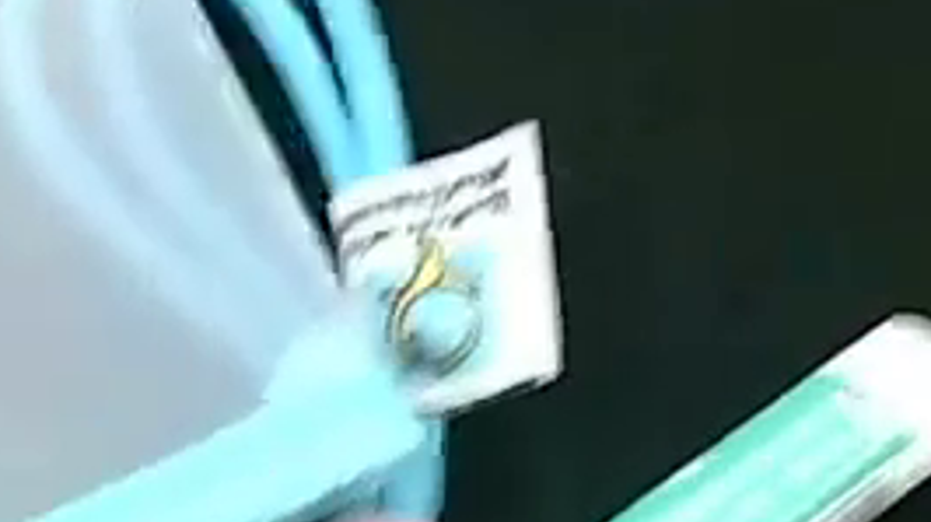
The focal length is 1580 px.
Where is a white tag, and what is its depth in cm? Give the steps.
Location: (442, 239)
Edges: (426, 161), (500, 391)
Apparent span = √((500 - 426)² + (391 - 161)²) = 242 px
Real span ≈ 2.9 cm
Depth = focal length × real span / apparent span = 1580 × 2.9 / 242 = 18.9 cm
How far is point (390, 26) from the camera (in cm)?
21.1
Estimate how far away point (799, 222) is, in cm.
22.3
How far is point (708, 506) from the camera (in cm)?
18.8
